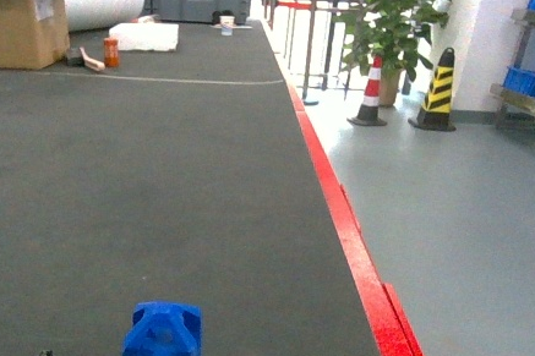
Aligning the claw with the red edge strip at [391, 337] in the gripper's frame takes 144 mm right and 232 mm down.
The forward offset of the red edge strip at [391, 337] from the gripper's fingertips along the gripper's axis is 263 mm.
